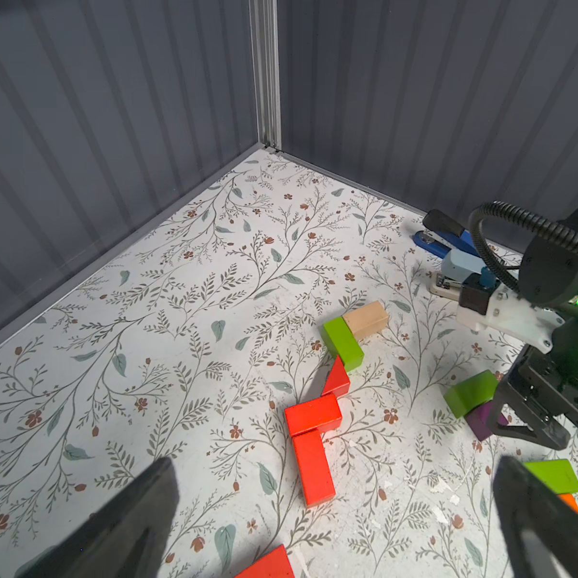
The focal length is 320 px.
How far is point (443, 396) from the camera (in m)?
0.413
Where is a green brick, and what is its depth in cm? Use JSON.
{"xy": [344, 343], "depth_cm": 41.1}
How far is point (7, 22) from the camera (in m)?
0.322
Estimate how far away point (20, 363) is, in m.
0.382
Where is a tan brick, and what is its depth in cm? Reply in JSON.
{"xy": [366, 317], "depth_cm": 43.9}
